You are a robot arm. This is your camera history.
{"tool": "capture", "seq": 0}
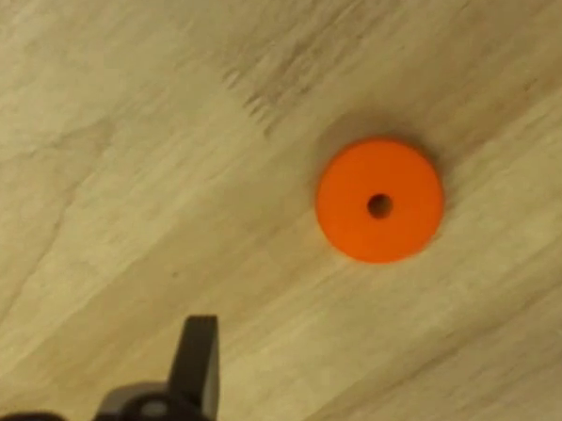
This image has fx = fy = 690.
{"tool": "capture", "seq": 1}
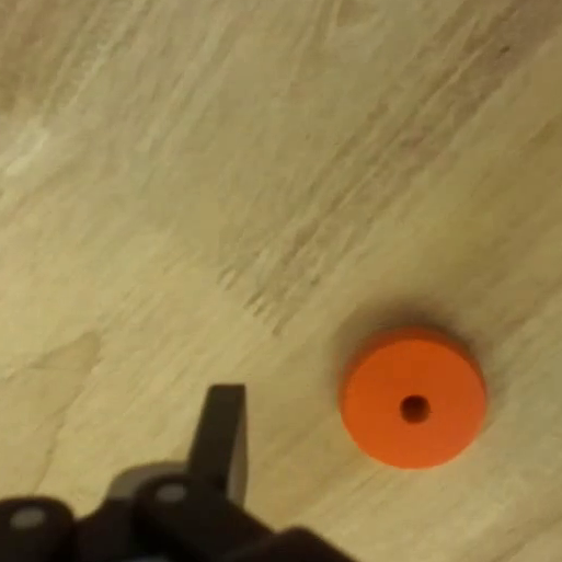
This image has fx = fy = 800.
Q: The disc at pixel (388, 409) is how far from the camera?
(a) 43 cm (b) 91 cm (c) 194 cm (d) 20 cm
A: d
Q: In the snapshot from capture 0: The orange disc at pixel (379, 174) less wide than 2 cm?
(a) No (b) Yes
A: a
